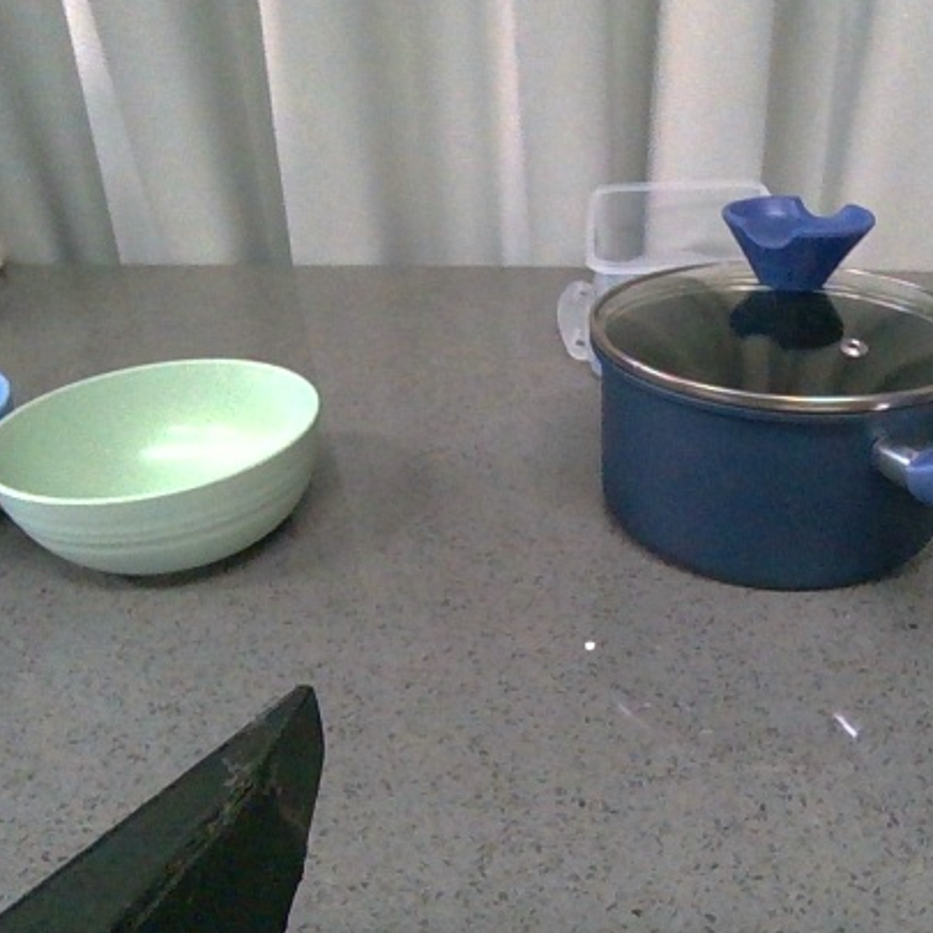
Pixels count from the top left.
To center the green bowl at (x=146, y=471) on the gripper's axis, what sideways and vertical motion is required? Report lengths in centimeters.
Left by 23.0 cm / down by 13.6 cm
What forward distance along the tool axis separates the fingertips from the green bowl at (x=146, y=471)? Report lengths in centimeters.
Approximately 31.3 cm
